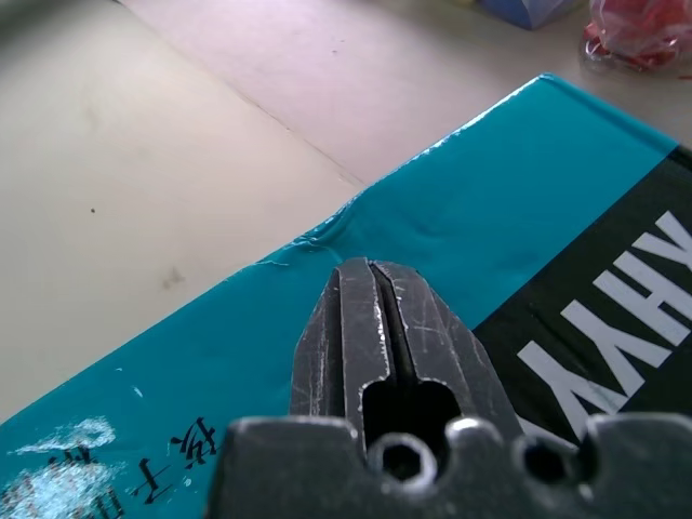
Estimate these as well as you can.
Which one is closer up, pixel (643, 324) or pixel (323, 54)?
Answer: pixel (643, 324)
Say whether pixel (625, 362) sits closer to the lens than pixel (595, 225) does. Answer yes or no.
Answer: Yes.
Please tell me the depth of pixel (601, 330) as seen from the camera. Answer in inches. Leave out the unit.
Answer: 4.8
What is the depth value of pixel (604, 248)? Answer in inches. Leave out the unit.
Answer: 5.3
